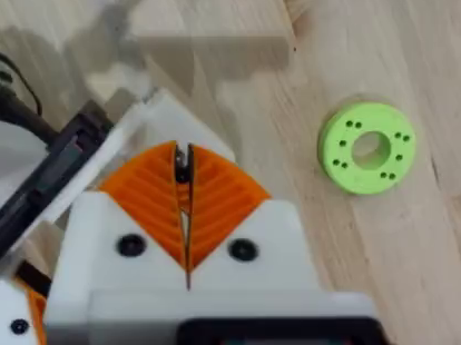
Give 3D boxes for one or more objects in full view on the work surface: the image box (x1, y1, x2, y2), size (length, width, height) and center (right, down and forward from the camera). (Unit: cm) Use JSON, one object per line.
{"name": "lime green plastic ring", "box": [318, 102, 416, 195], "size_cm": [8.9, 8.6, 2.1], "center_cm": [12.6, -2.5, 41.0]}

